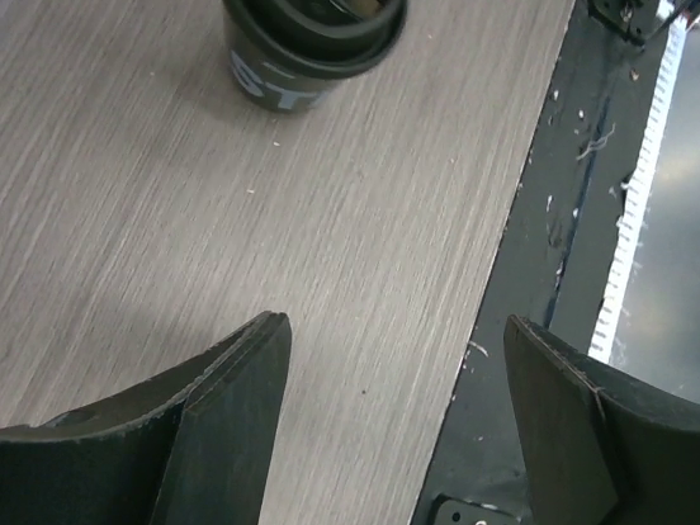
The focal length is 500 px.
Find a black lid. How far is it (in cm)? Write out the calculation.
Position in the image: (331, 6)
Edges: (254, 8), (401, 8)
Span in the image = 401 - 254 = 147 px
True span: about 6.5 cm
Depth = focal length * true span / span in the image = 500 * 6.5 / 147 = 22.1 cm
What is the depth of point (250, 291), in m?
0.296
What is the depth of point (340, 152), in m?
0.328
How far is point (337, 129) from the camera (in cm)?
32.9
